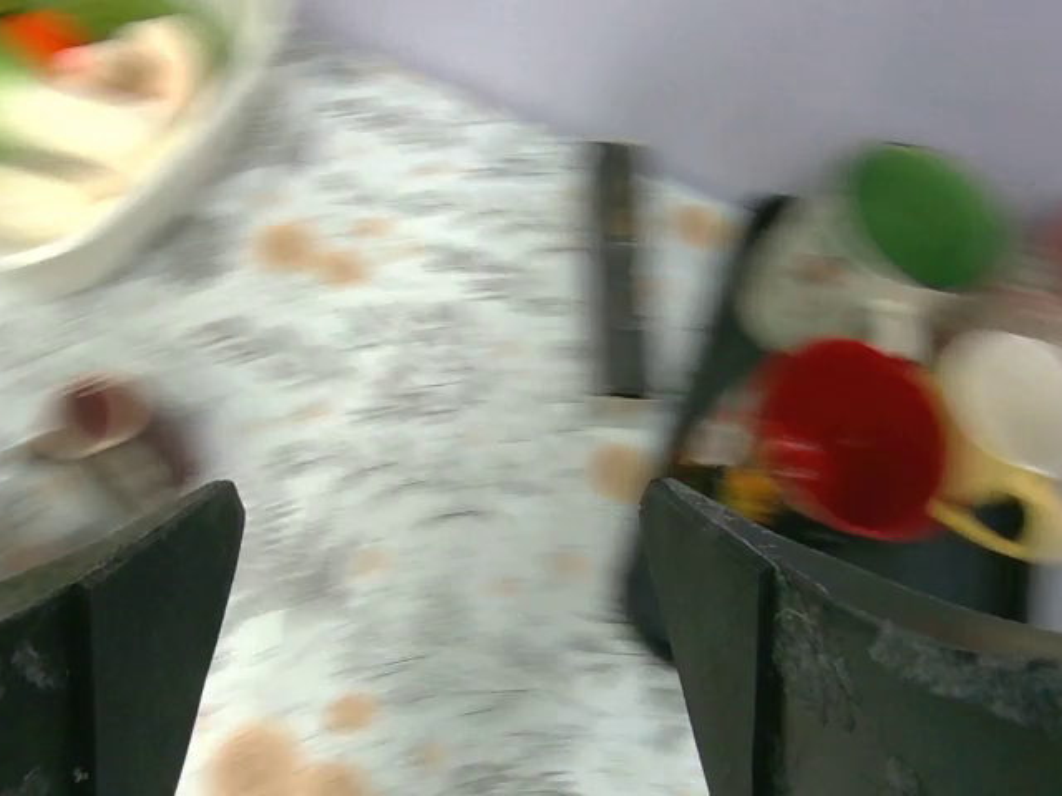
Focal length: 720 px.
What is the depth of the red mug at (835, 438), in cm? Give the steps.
True size: about 9.0 cm
Edges: (755, 434), (945, 444)
Size in the image = sqrt((945 - 755)^2 + (444 - 434)^2) = 190 px
Distance from the camera = focal length * true size / size in the image = 720 * 9.0 / 190 = 34.1 cm
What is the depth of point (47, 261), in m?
0.374
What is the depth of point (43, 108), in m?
0.411
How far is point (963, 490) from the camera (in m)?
0.404
